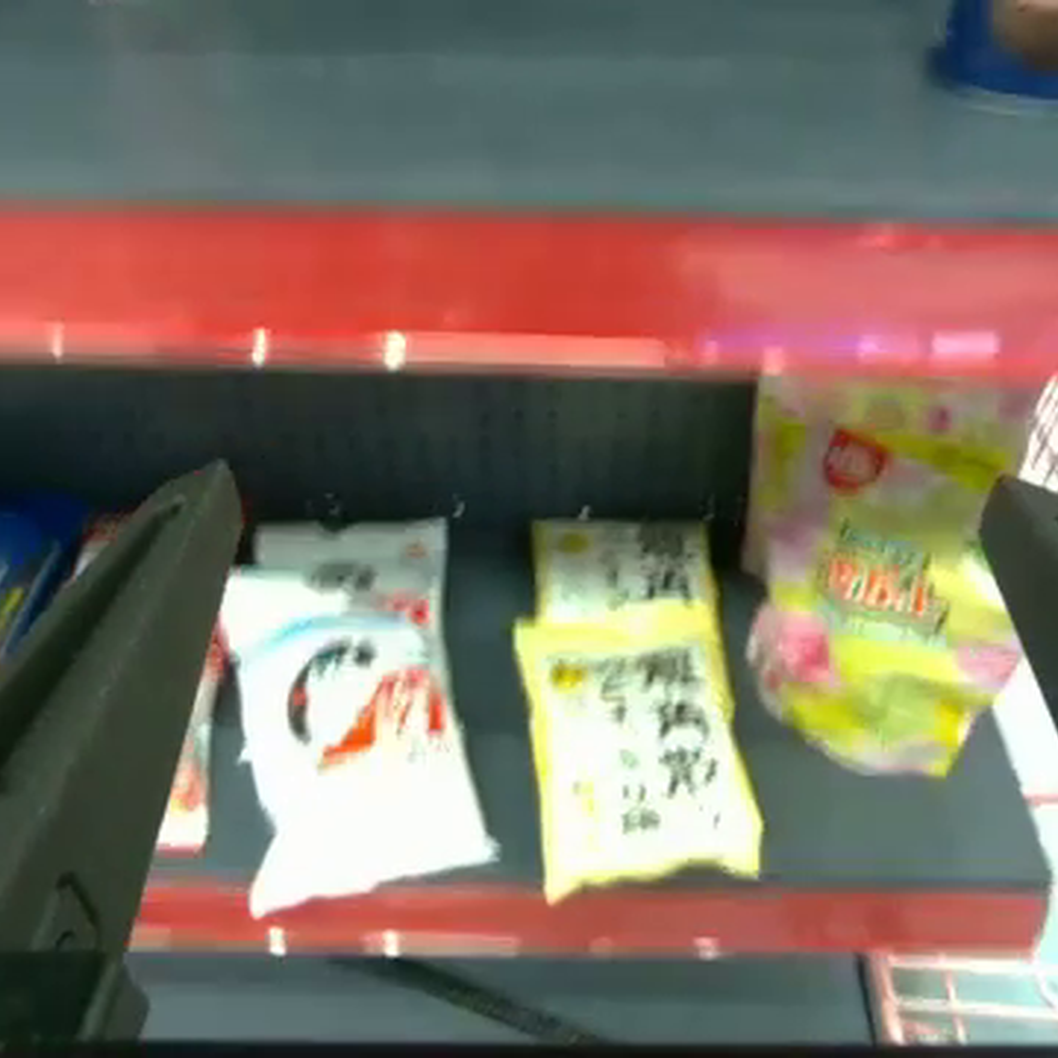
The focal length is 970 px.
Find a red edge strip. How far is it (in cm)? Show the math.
Pixel: (486, 280)
Opposite edges: (545, 368), (548, 218)
Span in pixels = sqrt((548 - 545)^2 + (368 - 218)^2) = 150 px
Real span ≈ 3.7 cm
Distance from the camera = focal length * real span / span in pixels = 970 * 3.7 / 150 = 23.9 cm
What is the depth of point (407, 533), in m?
0.619
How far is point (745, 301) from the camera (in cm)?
23.8
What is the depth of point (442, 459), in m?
0.611
